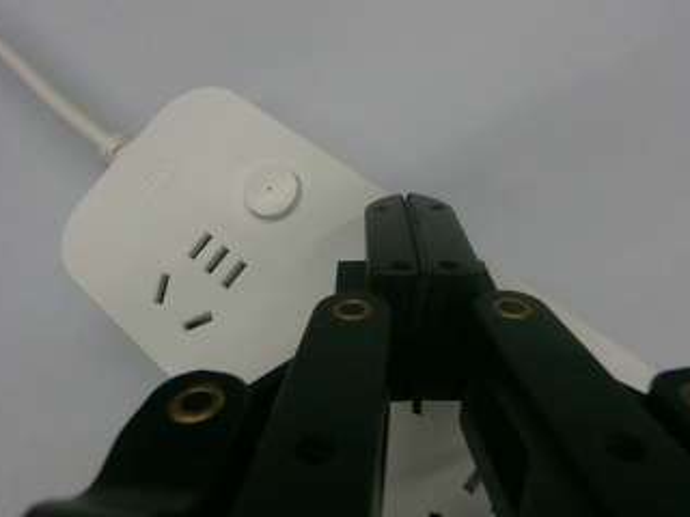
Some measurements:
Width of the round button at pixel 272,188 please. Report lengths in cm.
1.4 cm
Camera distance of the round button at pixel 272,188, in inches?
4.7 in
